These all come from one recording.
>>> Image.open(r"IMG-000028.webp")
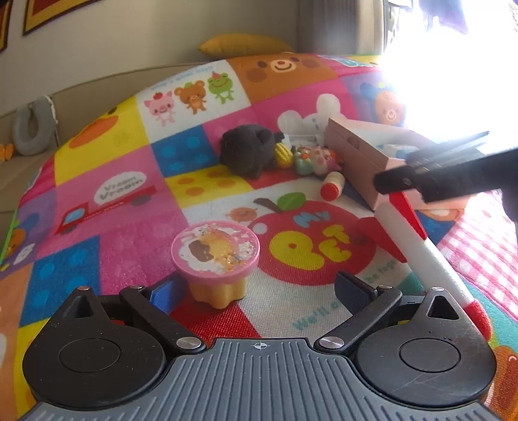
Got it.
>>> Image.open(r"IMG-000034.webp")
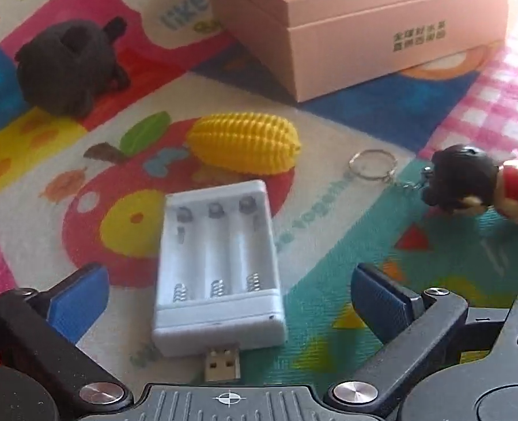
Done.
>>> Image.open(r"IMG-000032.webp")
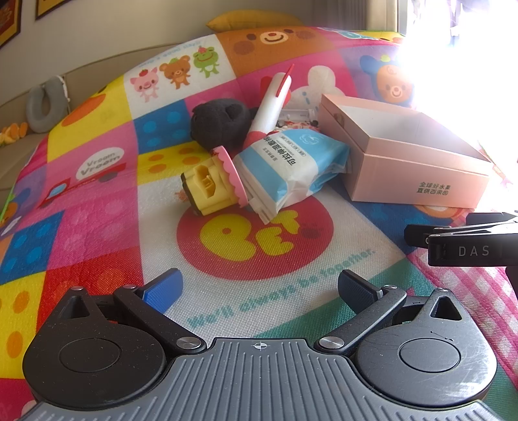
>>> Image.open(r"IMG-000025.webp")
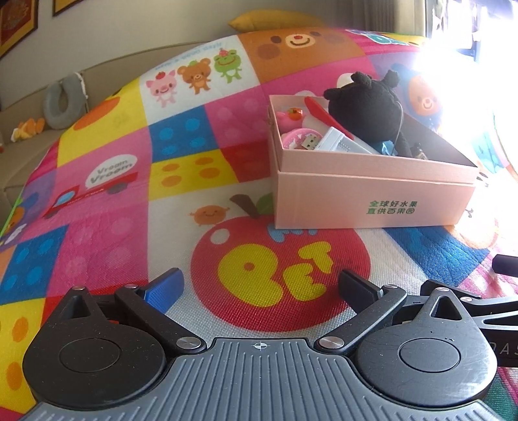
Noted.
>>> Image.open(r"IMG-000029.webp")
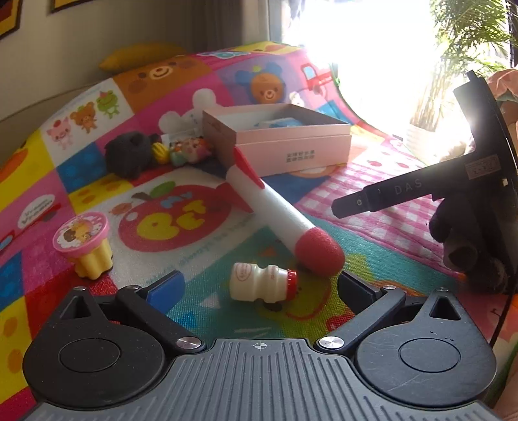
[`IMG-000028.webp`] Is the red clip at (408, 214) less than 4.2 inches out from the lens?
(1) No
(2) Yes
(1)
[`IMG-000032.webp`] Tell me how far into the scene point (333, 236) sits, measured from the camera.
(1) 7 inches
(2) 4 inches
(1)
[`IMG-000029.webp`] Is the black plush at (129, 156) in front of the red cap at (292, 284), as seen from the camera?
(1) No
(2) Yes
(1)
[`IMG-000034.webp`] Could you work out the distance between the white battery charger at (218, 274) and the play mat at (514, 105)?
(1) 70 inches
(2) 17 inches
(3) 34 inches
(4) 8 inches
(4)
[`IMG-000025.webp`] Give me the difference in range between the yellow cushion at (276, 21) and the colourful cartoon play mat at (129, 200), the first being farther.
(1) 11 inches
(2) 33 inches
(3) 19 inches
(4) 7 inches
(3)
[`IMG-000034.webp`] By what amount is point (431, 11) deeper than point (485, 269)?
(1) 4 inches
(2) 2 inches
(1)
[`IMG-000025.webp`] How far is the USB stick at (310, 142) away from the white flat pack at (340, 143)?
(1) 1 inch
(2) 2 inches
(1)
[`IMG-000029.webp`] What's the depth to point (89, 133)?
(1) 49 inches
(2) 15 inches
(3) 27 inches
(2)
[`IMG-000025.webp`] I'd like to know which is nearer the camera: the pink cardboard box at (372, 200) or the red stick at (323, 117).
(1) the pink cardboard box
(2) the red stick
(1)
